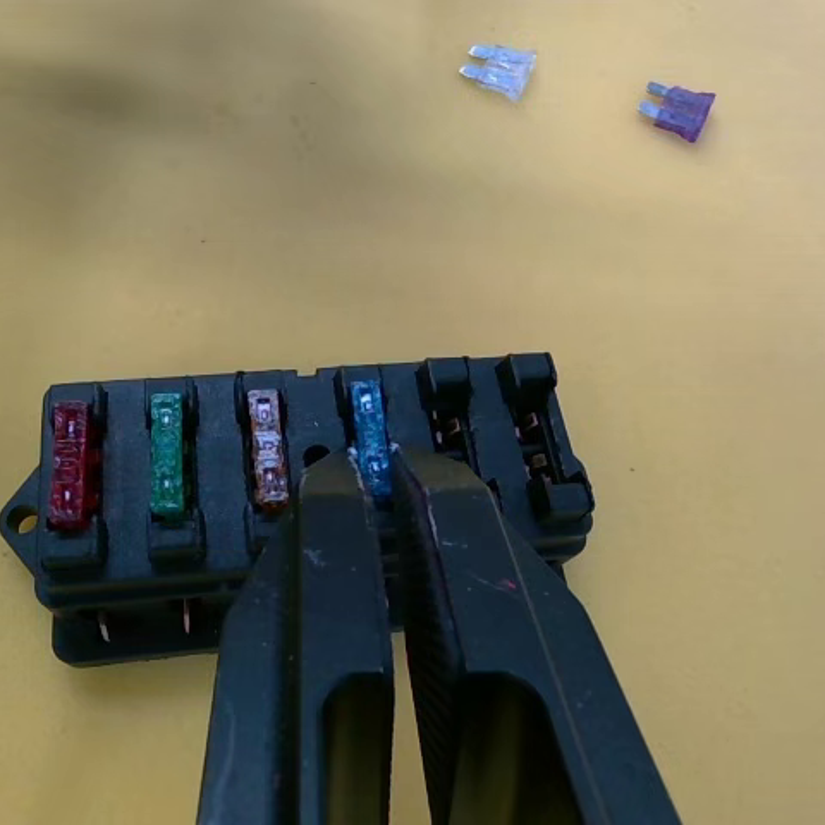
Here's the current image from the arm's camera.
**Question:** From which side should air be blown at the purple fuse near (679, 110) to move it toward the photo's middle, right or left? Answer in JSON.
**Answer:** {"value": "right"}

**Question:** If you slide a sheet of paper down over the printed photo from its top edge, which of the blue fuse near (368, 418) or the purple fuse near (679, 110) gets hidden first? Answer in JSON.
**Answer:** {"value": "the purple fuse"}

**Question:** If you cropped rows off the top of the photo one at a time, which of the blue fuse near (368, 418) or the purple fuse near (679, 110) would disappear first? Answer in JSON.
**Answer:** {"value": "the purple fuse"}

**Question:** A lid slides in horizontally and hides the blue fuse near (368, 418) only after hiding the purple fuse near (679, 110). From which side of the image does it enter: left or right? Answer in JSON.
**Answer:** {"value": "right"}

